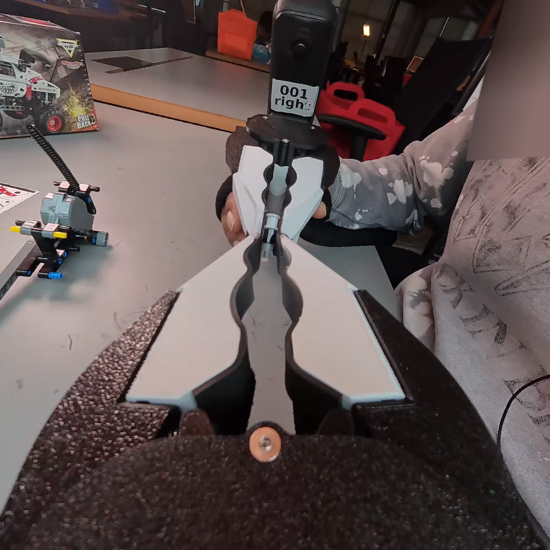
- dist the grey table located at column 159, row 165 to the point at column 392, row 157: 37.0 centimeters
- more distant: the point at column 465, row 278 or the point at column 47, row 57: the point at column 47, row 57
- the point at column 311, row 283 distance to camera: 10.1 centimeters
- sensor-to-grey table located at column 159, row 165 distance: 45.7 centimeters
